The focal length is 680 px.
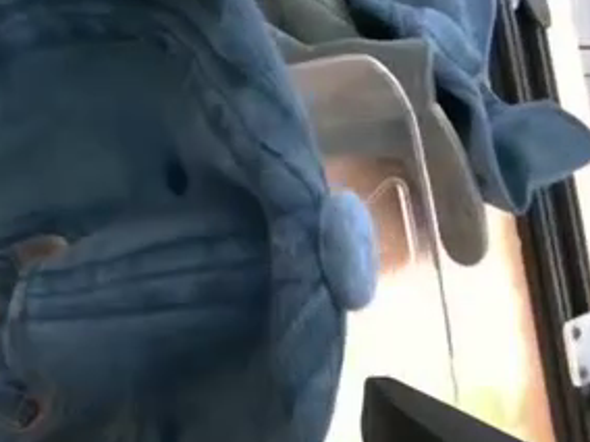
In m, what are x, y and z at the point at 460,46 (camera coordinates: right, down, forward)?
(0.087, -0.094, 0.397)

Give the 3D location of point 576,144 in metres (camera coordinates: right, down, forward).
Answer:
(0.138, -0.037, 0.369)

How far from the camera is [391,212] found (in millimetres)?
445

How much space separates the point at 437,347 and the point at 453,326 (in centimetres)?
2.5

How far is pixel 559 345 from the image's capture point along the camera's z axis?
0.549 meters

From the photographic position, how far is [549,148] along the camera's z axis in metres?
0.369

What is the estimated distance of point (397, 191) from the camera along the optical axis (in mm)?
454

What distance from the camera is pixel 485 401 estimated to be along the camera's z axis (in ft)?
1.595

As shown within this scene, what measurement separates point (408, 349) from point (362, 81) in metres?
0.202

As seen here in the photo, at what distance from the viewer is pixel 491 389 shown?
49.5 centimetres

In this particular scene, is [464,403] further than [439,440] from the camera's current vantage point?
Yes

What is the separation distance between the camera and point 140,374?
119 millimetres

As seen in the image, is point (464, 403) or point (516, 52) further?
point (516, 52)

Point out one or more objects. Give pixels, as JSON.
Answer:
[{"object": "blue denim hat", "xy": [117, 216]}]

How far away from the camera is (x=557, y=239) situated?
1.906ft

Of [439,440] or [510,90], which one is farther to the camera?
[510,90]

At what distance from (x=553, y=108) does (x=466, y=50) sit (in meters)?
0.060

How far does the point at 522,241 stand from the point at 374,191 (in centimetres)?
18.2
